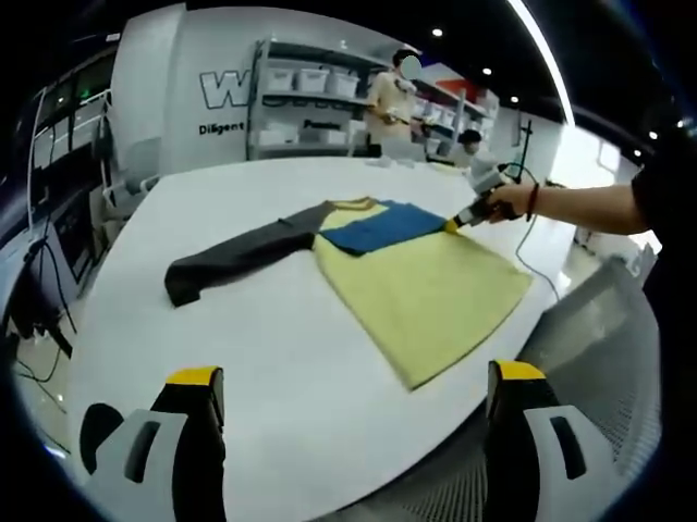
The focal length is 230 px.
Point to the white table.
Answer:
[272, 359]

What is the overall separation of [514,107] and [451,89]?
2.07 m

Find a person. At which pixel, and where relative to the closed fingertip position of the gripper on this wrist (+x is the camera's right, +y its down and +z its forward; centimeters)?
[392,103], offset (30.7, -127.0, 136.2)

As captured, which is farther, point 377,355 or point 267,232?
point 267,232

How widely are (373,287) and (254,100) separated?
8.594 feet

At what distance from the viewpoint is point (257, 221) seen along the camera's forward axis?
42.6 centimetres

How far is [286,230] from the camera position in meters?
0.40

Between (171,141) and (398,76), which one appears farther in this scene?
(171,141)

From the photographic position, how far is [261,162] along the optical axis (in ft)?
3.10

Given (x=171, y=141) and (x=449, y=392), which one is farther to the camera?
(x=171, y=141)

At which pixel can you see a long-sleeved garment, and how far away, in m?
(425,285), 0.315 m

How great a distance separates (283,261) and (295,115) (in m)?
2.73

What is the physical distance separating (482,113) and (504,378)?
16.076 ft

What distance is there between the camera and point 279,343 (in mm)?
212

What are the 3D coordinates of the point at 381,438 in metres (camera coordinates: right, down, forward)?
(0.022, 0.142, 0.143)

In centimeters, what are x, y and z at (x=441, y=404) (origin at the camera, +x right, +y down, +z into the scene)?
(8.1, 13.2, 17.1)

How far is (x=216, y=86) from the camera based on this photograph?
1.61 meters

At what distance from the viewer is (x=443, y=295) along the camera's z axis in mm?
302

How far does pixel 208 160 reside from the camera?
2.02 metres

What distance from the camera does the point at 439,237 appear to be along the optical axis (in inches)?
18.02

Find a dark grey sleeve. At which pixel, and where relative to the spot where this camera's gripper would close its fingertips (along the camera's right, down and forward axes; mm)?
(234, 256), offset (-167, -57, 176)
